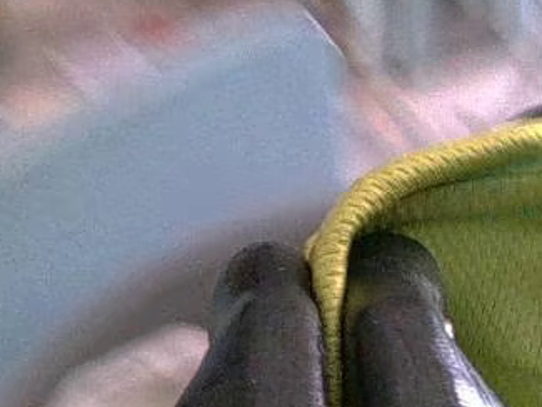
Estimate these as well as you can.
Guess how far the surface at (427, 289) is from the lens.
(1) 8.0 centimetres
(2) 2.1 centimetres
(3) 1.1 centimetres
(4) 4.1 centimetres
(1)
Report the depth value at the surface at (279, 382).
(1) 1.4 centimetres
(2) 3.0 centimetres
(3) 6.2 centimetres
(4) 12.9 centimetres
(3)
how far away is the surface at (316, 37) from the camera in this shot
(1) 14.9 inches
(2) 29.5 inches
(1)
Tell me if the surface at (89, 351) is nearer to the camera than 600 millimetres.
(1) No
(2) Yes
(2)
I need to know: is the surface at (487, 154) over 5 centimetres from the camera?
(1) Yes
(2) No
(1)
